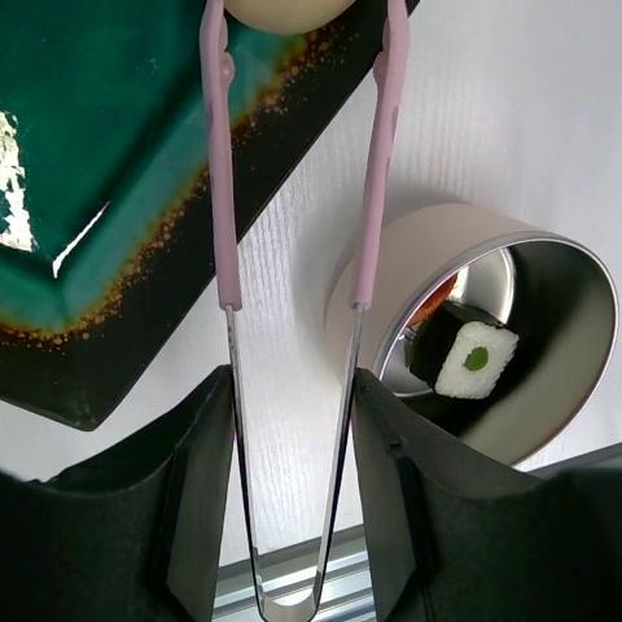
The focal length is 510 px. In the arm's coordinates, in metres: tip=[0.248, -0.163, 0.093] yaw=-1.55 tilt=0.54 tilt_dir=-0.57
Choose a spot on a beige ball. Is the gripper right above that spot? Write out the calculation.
Beige ball: pixel (302, 22)
Going straight down, the gripper lands at: (236, 283)
Offset right in the picture ≈ 0.015 m
Offset up in the picture ≈ 0.098 m
Picture right, in the arm's axes = (cos(yaw), sin(yaw)) = (cos(-1.55), sin(-1.55)) = (0.021, -1.000)
Picture up, in the arm's axes = (-sin(yaw), cos(yaw)) = (1.000, 0.021)
Move = offset right × picture right + offset up × picture up = 0.015 × (0.021, -1.000) + 0.098 × (1.000, 0.021) = (0.098, -0.013) m
Target = tip + move = (0.248, -0.163) + (0.098, -0.013) = (0.346, -0.176) m
Distance to move = √(0.098² + (-0.013)²) = 0.099 m
Lined up (within 0.02 m)? 0.099 ≥ 0.02, so no
